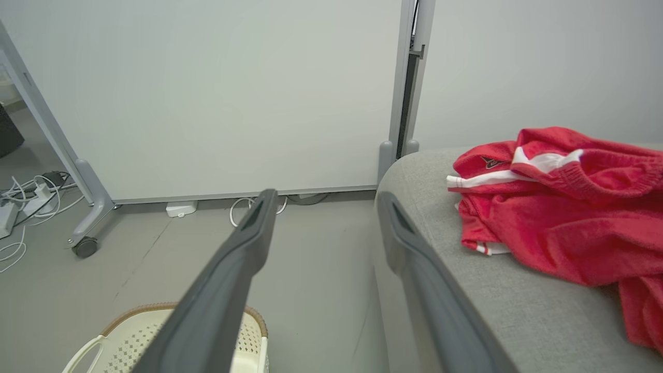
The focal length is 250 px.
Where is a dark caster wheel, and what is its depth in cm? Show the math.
Position in the image: (86, 247)
Opposite edges: (77, 255), (95, 239)
Size in the image = sqrt((95 - 77)**2 + (255 - 239)**2) = 24 px
Actual size ~ 6.7 cm
Distance from the camera = focal length * actual size / size in the image = 250 * 6.7 / 24 = 69.8 cm
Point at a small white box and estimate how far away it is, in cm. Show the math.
Position in the image: (178, 209)
Opposite edges: (166, 210), (196, 208)
Size in the image = sqrt((196 - 166)**2 + (210 - 208)**2) = 30 px
Actual size ~ 10.2 cm
Distance from the camera = focal length * actual size / size in the image = 250 * 10.2 / 30 = 85.0 cm
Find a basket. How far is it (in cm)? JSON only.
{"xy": [125, 338], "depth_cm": 43.6}
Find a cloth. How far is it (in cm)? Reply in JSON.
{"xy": [560, 188], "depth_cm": 21.3}
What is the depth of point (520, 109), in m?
0.71
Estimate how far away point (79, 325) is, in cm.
57.7
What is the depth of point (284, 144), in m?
0.76
